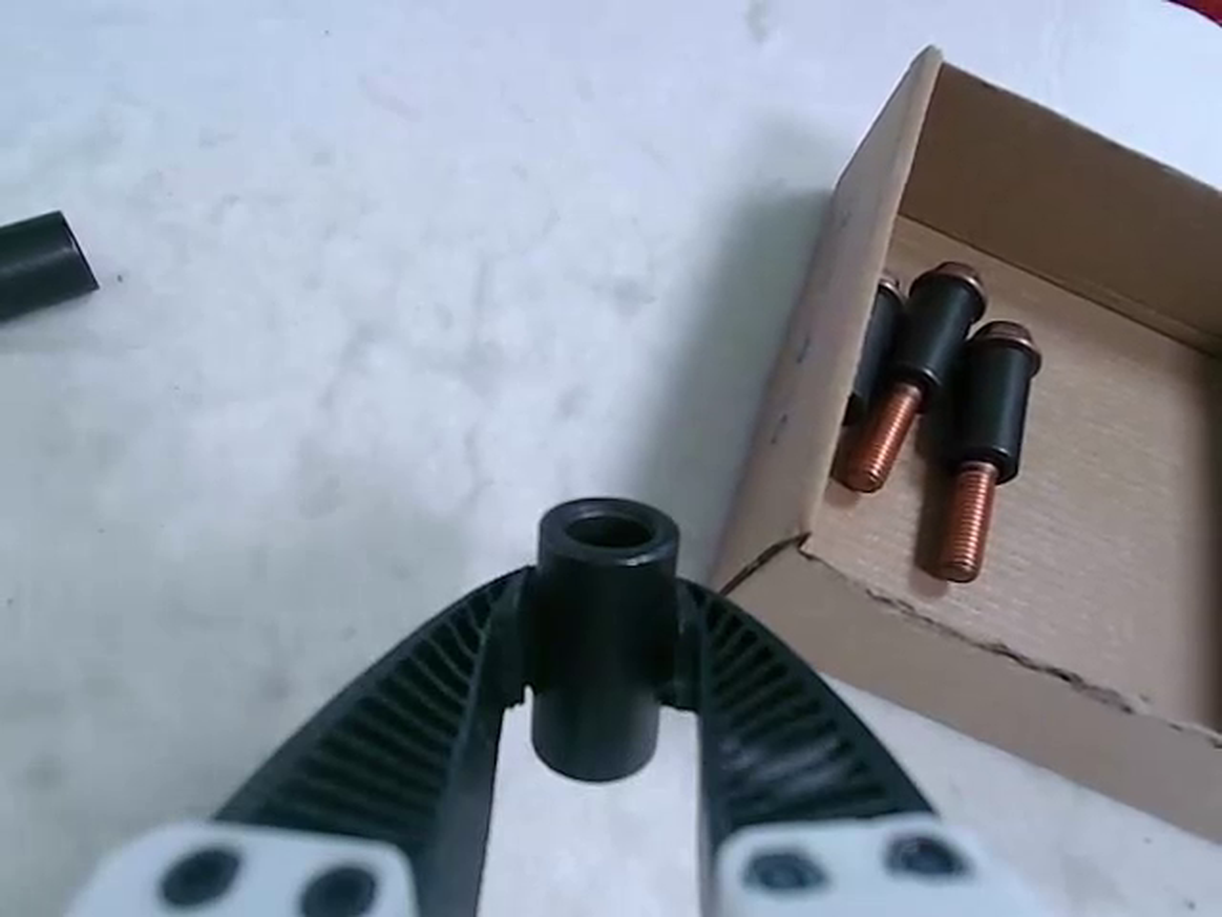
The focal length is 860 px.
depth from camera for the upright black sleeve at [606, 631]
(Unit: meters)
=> 0.12 meters
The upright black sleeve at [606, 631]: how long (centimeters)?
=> 4 centimeters
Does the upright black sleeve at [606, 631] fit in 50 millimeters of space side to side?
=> yep
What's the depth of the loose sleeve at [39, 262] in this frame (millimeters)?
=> 179 millimeters
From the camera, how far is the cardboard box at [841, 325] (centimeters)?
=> 18 centimeters
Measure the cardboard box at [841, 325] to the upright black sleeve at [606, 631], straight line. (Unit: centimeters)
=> 9 centimeters
